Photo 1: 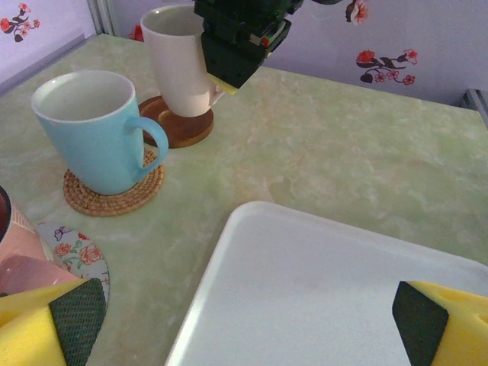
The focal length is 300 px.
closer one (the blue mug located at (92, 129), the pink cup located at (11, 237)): the pink cup
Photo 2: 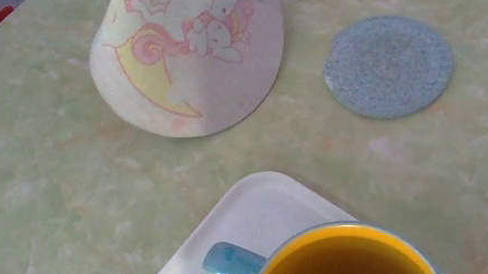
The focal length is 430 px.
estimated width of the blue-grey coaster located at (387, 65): 4.1 inches
